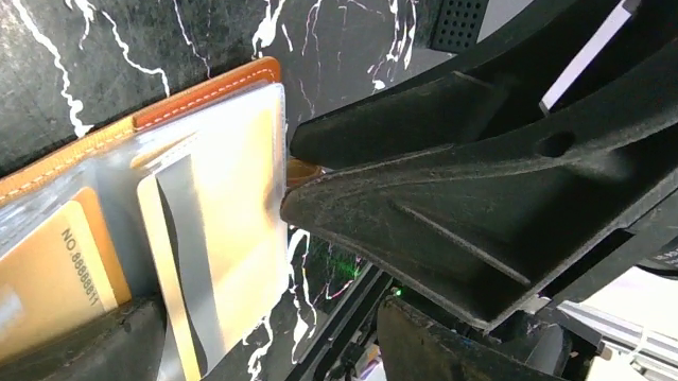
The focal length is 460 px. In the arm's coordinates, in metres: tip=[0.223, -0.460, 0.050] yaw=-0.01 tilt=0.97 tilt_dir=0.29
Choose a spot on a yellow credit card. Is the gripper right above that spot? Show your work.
Yellow credit card: pixel (54, 282)
Spot straight below the gripper: (225, 280)
Offset right in the picture ≈ -0.054 m
Offset up in the picture ≈ 0.035 m
Picture right, in the arm's axes = (cos(yaw), sin(yaw)) = (cos(-0.01), sin(-0.01)) = (1.000, -0.010)
Picture up, in the arm's axes = (-sin(yaw), cos(yaw)) = (0.010, 1.000)
Move = offset right × picture right + offset up × picture up = -0.054 × (1.000, -0.010) + 0.035 × (0.010, 1.000) = (-0.054, 0.036) m
Target = tip + move = (0.223, -0.460) + (-0.054, 0.036) = (0.169, -0.424) m
Length of the move = √((-0.054)² + 0.036²) = 0.065 m
Lined up (within 0.02 m)? 0.065 ≥ 0.02, so no
